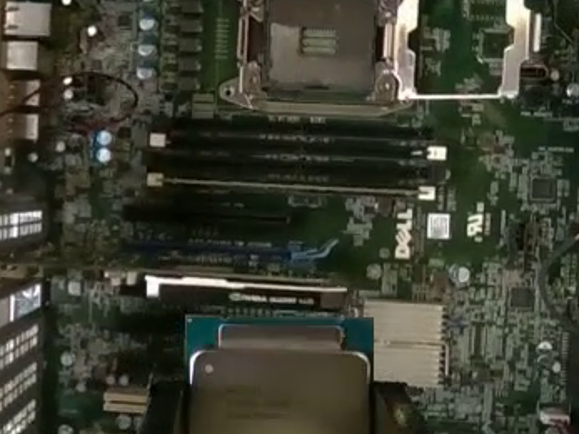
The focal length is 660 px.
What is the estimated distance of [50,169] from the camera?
0.353 meters

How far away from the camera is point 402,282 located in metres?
0.365

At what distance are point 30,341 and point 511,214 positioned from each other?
0.265 meters

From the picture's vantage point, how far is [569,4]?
361 mm

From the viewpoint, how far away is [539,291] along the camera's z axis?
36.0cm

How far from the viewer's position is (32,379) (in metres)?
0.345

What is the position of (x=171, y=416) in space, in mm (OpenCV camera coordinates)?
(-25, 42, 138)

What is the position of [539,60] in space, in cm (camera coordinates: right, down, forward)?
(13.1, -8.2, 35.8)

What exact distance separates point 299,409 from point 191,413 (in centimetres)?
2.6

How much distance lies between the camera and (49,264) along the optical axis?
0.988ft

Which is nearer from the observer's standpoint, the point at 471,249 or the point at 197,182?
the point at 197,182

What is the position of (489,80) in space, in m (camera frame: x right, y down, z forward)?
(0.106, -0.073, 0.360)

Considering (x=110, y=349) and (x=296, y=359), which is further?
(x=110, y=349)

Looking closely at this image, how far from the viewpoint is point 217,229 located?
359mm

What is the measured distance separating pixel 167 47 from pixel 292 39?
6.8 centimetres

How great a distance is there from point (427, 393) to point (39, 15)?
0.285 metres

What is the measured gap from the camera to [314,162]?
357 mm

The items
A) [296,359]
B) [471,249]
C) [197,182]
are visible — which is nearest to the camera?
[296,359]

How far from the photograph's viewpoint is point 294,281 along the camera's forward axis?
291mm

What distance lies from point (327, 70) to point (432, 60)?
56 millimetres

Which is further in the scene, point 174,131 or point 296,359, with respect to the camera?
point 174,131

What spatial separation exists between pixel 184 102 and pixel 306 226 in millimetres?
94

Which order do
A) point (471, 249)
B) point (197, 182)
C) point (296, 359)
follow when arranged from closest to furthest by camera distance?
point (296, 359) < point (197, 182) < point (471, 249)
